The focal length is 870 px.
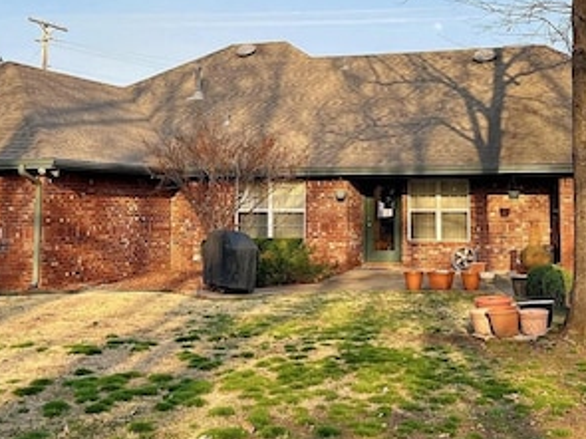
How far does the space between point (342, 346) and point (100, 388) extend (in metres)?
2.87

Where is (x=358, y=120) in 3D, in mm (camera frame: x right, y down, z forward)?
(1546, -2338, 20246)

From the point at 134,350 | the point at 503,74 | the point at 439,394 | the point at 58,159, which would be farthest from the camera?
the point at 503,74

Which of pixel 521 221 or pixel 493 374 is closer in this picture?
pixel 493 374

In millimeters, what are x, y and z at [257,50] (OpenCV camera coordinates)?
(-1005, -4754, 24215)

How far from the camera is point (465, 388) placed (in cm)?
769

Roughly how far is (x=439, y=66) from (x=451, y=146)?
14.1 feet

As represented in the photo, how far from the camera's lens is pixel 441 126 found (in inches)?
765

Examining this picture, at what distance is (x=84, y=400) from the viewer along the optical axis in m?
7.63

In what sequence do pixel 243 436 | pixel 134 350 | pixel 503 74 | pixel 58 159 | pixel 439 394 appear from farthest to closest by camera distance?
pixel 503 74
pixel 58 159
pixel 134 350
pixel 439 394
pixel 243 436

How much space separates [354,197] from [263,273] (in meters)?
3.37

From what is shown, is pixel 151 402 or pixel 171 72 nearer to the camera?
pixel 151 402

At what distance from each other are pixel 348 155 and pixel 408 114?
2.35 meters

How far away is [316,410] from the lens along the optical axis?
702 centimetres

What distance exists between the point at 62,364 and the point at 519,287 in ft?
21.6

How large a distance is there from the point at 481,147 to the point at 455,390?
11.3 meters

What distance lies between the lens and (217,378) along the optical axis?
8318 mm

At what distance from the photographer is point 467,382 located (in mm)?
7917

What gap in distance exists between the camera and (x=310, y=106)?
69.8 ft

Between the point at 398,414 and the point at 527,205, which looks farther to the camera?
the point at 527,205

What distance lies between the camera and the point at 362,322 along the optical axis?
11638mm

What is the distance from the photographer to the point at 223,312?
42.5 feet

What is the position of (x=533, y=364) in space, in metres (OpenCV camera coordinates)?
(2.36, 1.42, 8.55)
